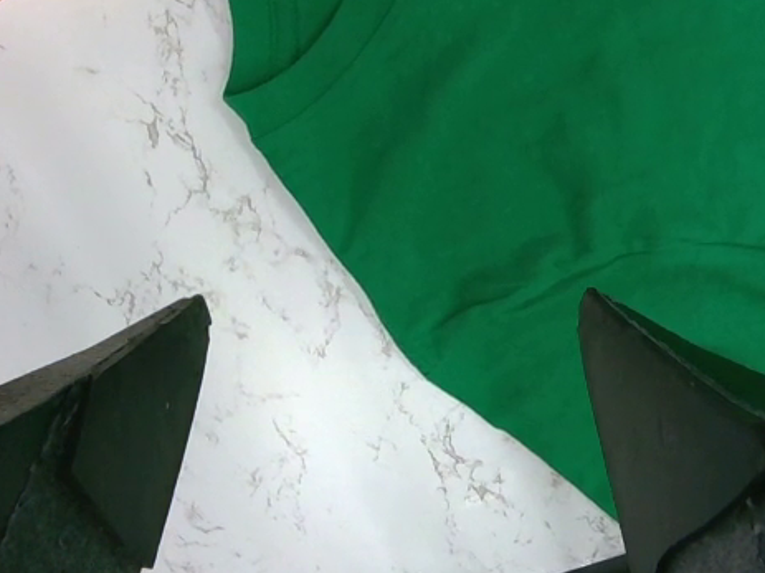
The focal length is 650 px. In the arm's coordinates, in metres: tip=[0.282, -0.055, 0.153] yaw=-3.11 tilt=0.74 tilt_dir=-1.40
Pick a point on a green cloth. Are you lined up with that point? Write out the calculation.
Green cloth: pixel (547, 65)
Where the gripper would land, going straight down: (435, 223)
Error right in the image ~ 0.047 m
Error up in the image ~ 0.069 m
Image right, in the arm's axes = (cos(yaw), sin(yaw)) = (cos(-3.11), sin(-3.11)) = (-1.000, -0.032)
Image up, in the arm's axes = (-sin(yaw), cos(yaw)) = (0.032, -1.000)
Move = error right * image right + error up * image up = 0.047 * (-1.000, -0.032) + 0.069 * (0.032, -1.000) = (-0.045, -0.071) m
Target = tip + move = (0.282, -0.055) + (-0.045, -0.071) = (0.237, -0.126) m
Length of the move = sqrt((-0.045)**2 + (-0.071)**2) = 0.084 m
Lined up (within 0.02 m)? 0.084 >= 0.02, so no
